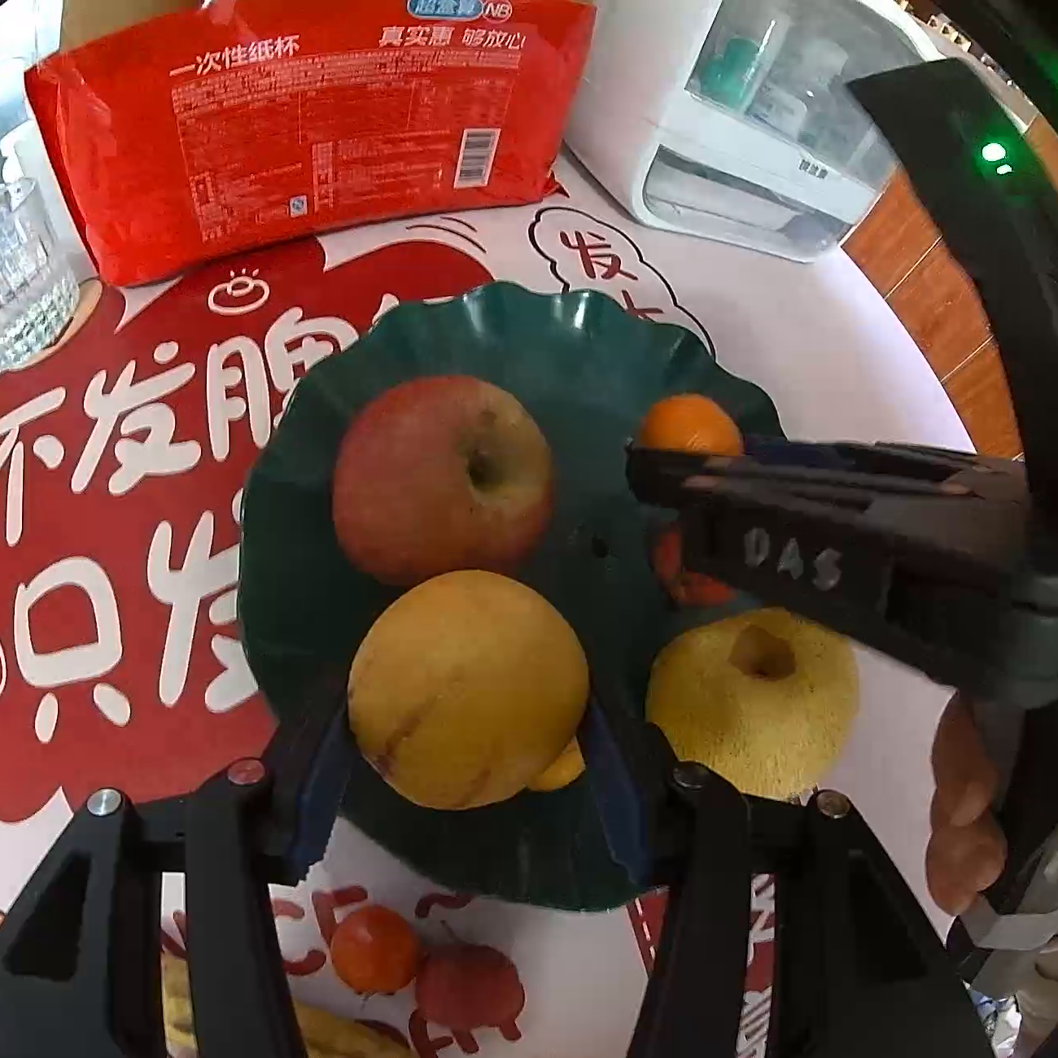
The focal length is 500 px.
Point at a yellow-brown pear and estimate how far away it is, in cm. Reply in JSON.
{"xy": [465, 692], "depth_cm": 8.5}
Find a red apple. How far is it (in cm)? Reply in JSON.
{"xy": [441, 481], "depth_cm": 12.4}
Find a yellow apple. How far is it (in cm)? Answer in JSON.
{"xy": [750, 701], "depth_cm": 11.2}
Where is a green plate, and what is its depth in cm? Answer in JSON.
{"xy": [547, 367], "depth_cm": 19.9}
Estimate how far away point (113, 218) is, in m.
0.154
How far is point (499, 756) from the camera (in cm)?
8.6
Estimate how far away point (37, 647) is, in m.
0.142
